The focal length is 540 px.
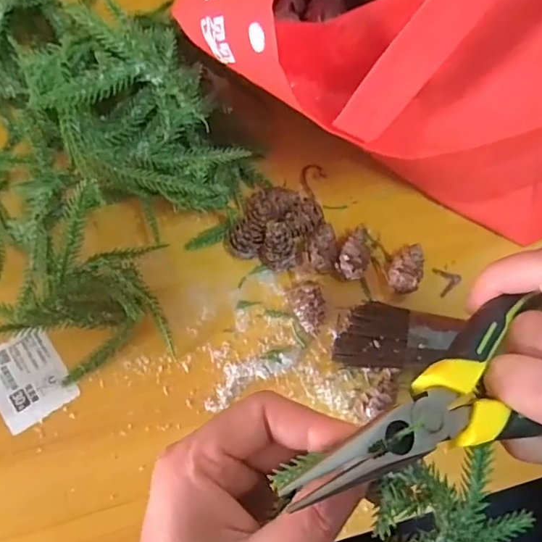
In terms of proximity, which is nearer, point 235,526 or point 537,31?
point 235,526

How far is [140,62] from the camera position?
0.33 meters

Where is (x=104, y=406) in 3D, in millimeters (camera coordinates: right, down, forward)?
(-108, 89, 346)

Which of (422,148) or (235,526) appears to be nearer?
(235,526)

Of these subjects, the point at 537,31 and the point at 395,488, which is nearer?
the point at 395,488

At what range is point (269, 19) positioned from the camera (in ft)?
0.80

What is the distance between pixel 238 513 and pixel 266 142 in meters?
0.29

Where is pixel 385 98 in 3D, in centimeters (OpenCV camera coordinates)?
(5.4, -7.8, 25.8)

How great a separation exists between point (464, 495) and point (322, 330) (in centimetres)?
18.8

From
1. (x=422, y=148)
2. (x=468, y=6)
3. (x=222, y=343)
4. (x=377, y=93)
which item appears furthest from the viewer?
(x=222, y=343)

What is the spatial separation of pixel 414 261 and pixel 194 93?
174 mm

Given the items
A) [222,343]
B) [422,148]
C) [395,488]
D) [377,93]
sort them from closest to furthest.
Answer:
1. [395,488]
2. [377,93]
3. [422,148]
4. [222,343]

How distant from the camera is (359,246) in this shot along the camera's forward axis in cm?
36.1

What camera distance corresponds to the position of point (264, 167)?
15.90 inches

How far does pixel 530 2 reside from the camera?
0.850 feet

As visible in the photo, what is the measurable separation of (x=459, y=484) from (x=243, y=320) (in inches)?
8.06

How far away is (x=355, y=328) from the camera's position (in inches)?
13.43

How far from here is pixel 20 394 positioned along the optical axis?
1.145ft

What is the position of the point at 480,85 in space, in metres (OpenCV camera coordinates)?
(0.105, -0.091, 0.278)

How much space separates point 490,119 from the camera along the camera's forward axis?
28.1cm

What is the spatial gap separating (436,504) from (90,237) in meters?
0.30

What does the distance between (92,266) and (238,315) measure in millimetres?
99

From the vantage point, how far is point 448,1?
0.728 ft
